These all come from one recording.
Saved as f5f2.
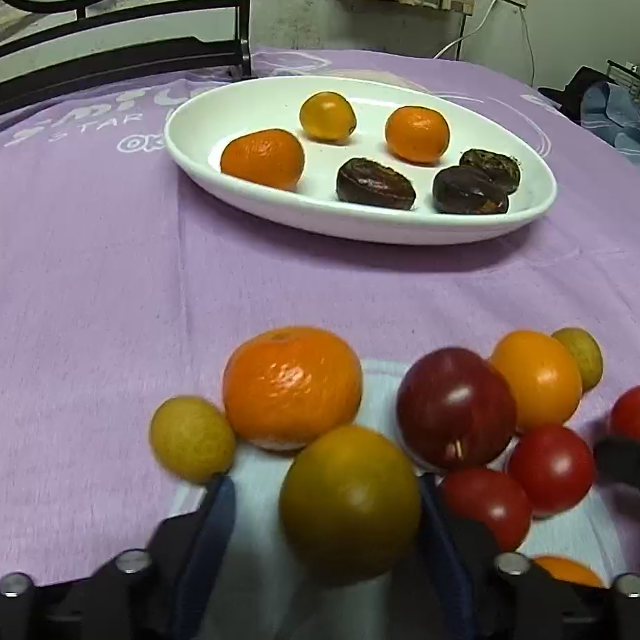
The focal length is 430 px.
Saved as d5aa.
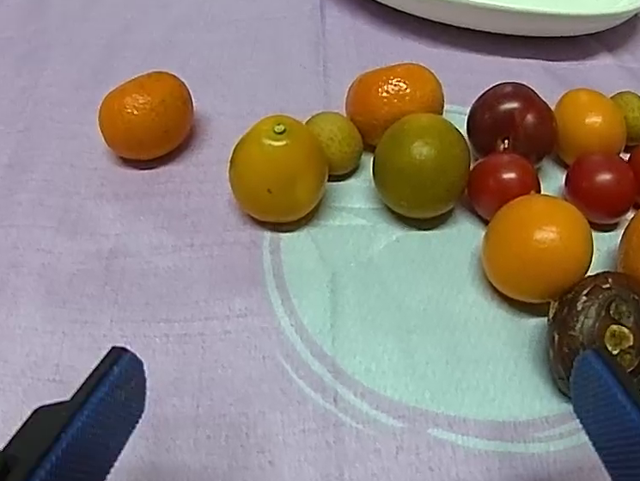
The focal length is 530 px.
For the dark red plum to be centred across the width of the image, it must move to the left.
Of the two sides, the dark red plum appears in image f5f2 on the right.
